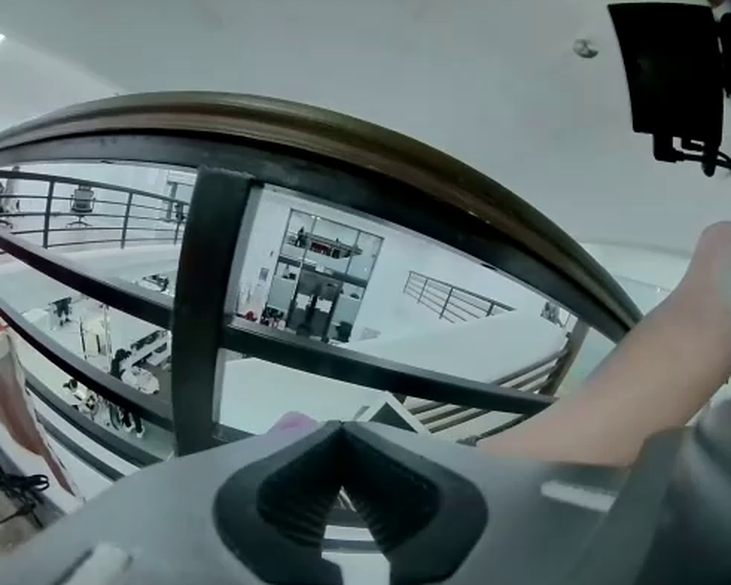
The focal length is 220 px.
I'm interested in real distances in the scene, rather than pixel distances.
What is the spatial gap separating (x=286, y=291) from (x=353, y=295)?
7.964ft

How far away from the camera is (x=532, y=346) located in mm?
2113

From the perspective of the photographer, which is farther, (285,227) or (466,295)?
(285,227)

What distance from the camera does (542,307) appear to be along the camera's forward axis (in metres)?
2.979

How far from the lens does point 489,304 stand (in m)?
3.954

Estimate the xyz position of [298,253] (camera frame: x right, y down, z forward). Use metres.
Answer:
(-2.301, -1.377, 7.546)

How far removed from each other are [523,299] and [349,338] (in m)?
6.149

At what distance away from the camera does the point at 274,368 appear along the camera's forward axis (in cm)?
180.3

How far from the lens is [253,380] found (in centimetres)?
178.8

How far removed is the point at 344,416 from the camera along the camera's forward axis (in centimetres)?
194.7

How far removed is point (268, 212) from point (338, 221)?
7.820 feet

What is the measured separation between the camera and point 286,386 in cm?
183.5

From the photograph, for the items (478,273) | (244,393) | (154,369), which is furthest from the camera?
(478,273)

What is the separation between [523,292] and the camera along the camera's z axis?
3.412 meters

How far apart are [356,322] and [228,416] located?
6.485 metres

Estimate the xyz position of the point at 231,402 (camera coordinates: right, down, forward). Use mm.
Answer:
(-1284, 1065, 1782)

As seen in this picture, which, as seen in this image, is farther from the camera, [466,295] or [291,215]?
[291,215]
